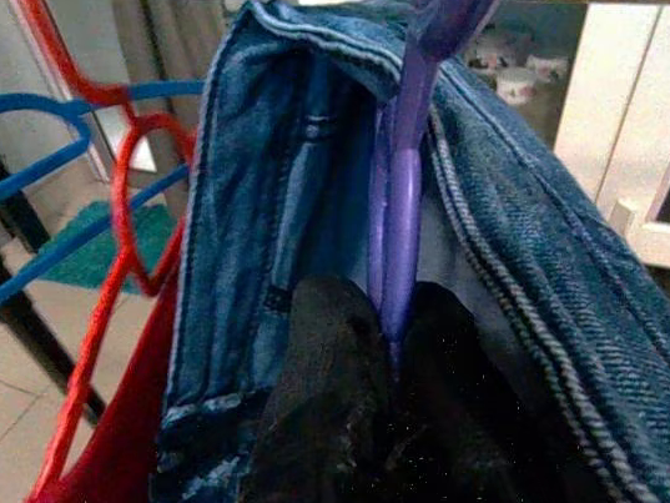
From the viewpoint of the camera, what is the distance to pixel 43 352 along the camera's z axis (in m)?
0.40

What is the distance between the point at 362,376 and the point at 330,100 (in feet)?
0.33

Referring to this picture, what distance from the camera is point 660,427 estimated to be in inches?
2.40

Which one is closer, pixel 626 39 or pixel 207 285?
pixel 207 285

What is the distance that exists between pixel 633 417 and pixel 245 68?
11.3 cm

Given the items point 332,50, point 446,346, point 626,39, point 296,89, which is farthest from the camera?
point 626,39

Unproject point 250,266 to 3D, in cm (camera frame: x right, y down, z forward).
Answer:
(-2.9, 0.5, 17.2)

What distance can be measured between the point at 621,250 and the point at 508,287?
0.03 meters

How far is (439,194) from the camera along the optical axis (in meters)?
0.09

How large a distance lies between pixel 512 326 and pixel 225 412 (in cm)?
14.9

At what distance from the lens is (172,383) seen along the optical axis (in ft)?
0.60

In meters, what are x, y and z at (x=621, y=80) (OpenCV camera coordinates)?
(0.270, -0.161, 0.471)

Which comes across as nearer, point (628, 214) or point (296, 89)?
point (296, 89)

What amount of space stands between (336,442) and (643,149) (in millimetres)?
560

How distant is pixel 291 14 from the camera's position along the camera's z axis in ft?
0.39

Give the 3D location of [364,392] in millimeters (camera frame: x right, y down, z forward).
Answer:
(4, 18, 64)

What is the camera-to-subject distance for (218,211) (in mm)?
155

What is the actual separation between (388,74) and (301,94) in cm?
6.1

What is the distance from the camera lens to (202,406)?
0.19 metres

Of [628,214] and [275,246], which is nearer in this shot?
[275,246]

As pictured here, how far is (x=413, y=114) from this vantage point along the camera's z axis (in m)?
0.07

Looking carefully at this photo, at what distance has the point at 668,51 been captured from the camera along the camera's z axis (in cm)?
44.1

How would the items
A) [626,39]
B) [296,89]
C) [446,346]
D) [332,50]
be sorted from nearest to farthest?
[446,346] < [332,50] < [296,89] < [626,39]
